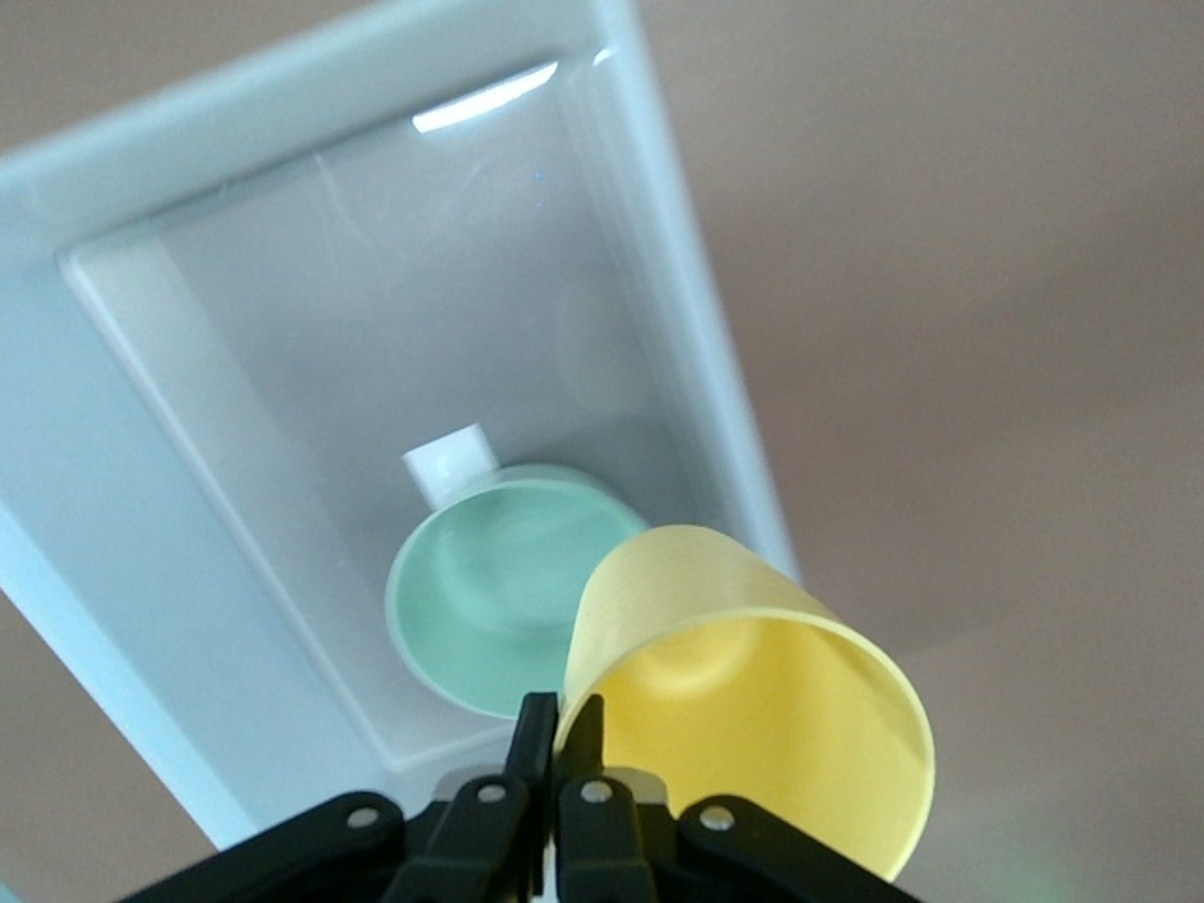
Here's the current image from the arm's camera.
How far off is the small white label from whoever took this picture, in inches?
about 13.2 inches
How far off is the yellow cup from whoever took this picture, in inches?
about 8.6 inches
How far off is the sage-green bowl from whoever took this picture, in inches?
about 14.1 inches
